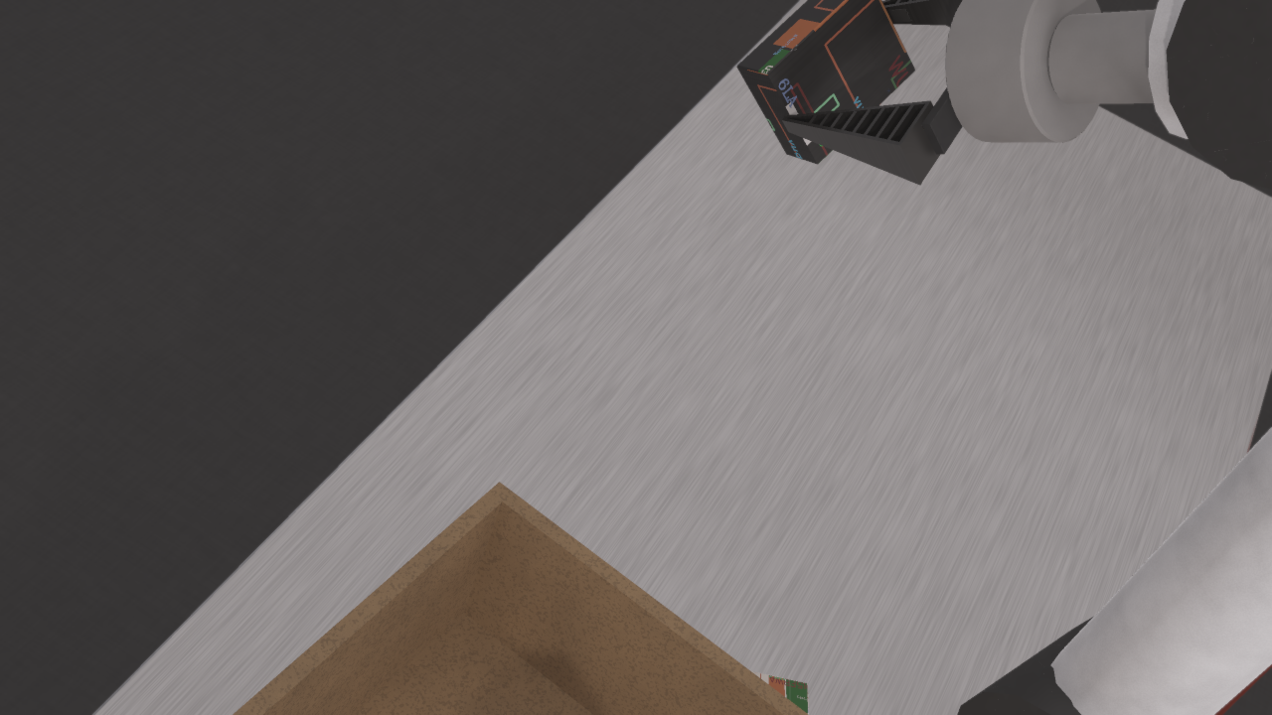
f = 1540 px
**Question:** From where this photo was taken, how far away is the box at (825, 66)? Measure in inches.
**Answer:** 34.4 inches

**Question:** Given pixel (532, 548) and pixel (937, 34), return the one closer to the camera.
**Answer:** pixel (532, 548)

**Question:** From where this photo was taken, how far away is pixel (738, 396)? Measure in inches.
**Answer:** 48.0 inches

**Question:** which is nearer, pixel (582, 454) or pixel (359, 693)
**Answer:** pixel (359, 693)

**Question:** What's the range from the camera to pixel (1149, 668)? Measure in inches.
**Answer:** 31.4 inches

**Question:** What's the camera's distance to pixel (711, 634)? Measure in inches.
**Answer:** 41.3 inches

